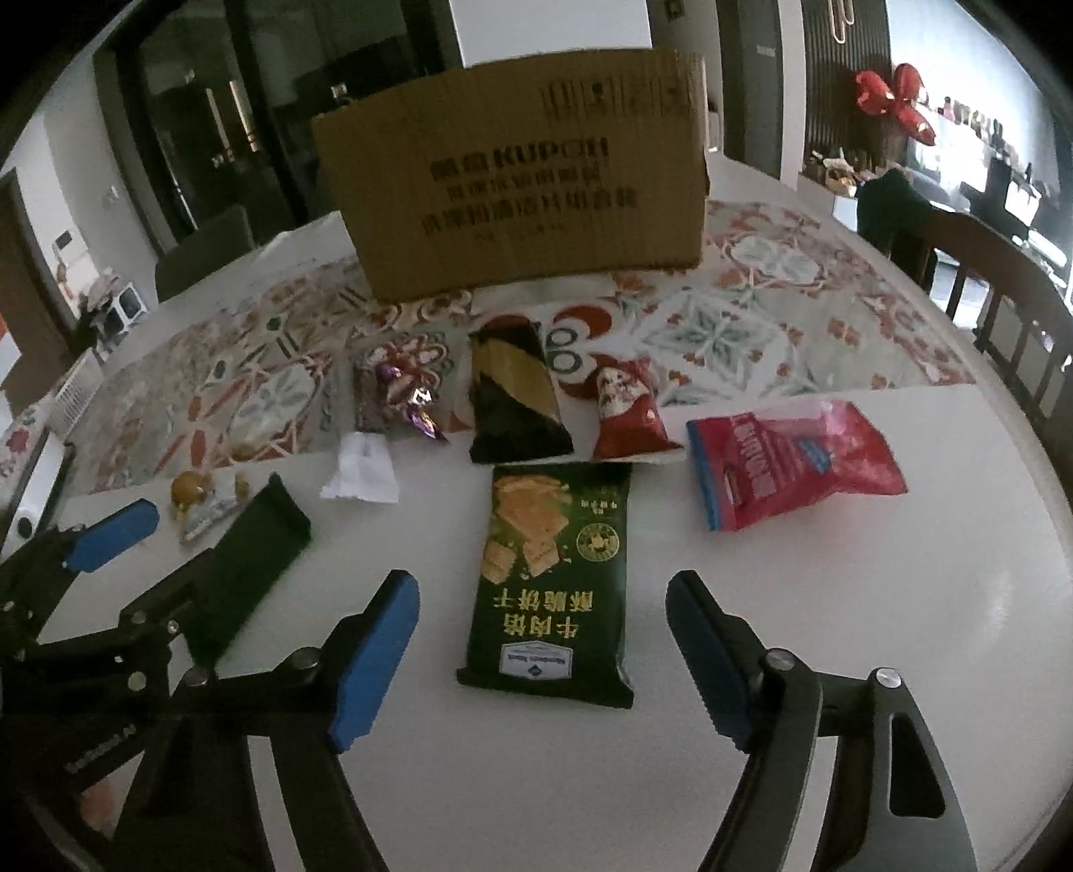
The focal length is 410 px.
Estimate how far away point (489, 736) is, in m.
0.104
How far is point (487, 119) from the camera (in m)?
0.164
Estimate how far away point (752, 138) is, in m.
2.126
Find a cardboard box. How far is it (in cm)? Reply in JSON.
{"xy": [542, 165], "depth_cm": 18.8}
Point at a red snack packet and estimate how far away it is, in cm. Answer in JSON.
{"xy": [772, 461], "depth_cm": 12.6}
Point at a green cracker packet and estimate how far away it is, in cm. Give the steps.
Location: (549, 610)
Edges: (481, 565), (625, 586)
Apparent span = sqrt((625 - 481)^2 + (586 - 565)^2) = 146 px
Physical span: about 4.5 cm
Distance from the camera = focal length * physical span / apparent span = 410 * 4.5 / 146 = 12.6 cm
